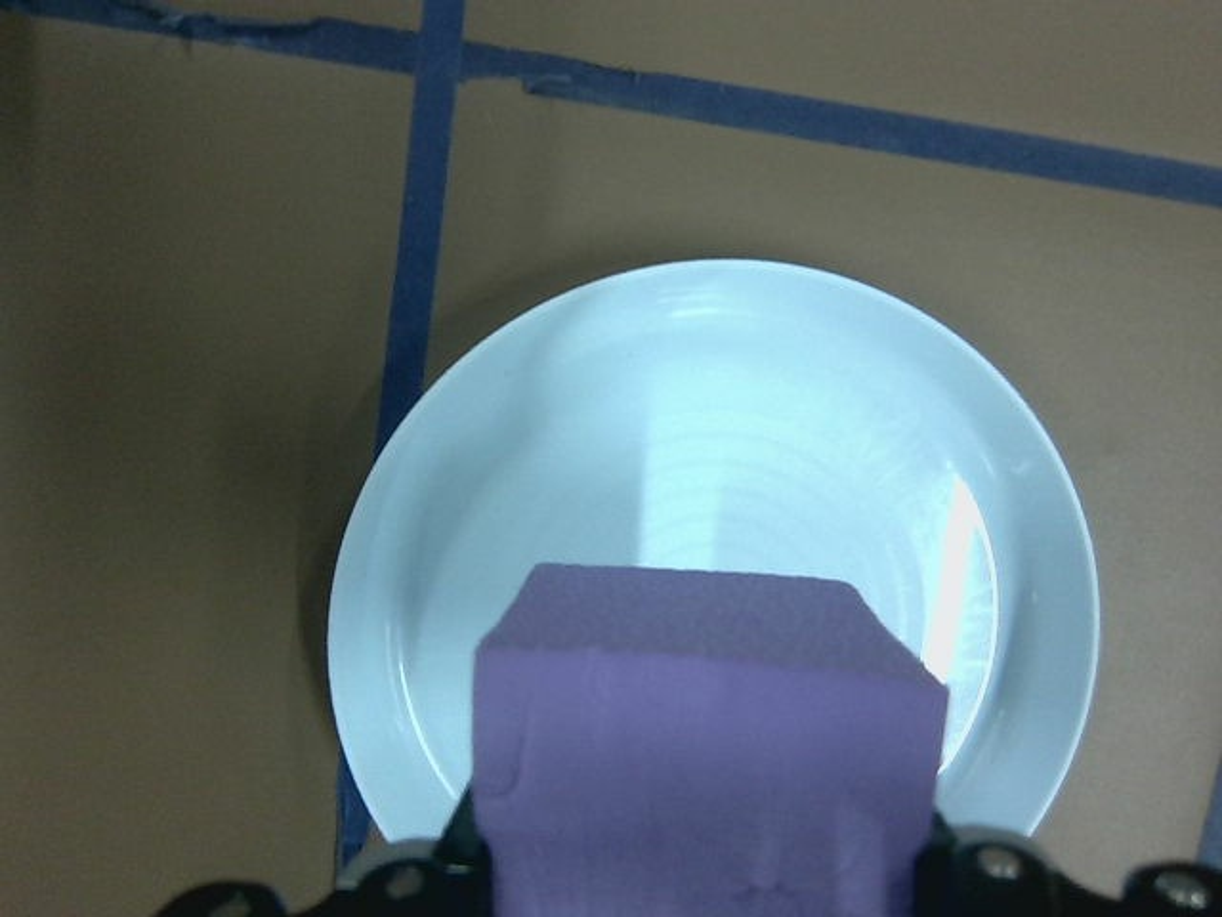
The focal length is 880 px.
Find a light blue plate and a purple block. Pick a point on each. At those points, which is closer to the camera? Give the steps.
Light blue plate: pixel (726, 423), depth ≈ 22.6 cm
Purple block: pixel (707, 755), depth ≈ 11.7 cm
Depths: 11.7 < 22.6
Answer: purple block
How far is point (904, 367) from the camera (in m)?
0.220
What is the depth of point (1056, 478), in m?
0.221
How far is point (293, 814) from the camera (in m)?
0.235
